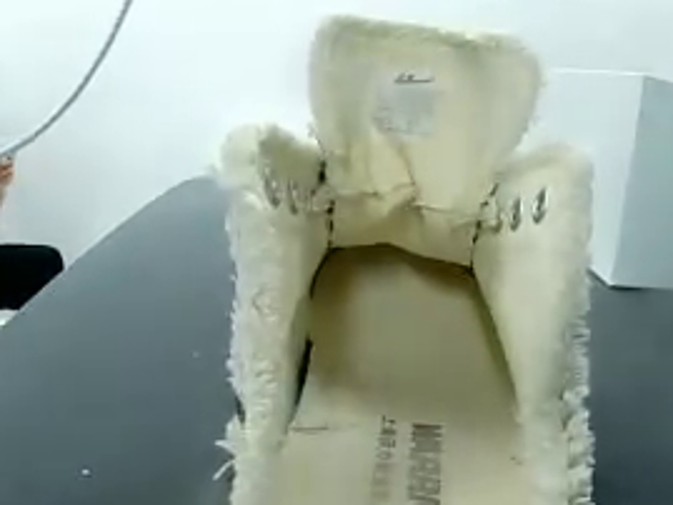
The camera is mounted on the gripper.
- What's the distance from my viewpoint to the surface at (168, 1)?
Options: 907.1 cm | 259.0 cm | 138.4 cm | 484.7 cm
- 138.4 cm
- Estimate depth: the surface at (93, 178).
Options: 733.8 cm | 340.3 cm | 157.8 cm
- 157.8 cm
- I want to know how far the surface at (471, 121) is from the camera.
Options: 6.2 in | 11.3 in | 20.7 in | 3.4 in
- 6.2 in
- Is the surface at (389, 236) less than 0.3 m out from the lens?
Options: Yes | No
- Yes
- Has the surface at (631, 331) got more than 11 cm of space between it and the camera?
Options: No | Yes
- Yes
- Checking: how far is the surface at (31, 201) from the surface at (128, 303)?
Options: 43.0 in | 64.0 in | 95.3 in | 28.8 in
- 64.0 in
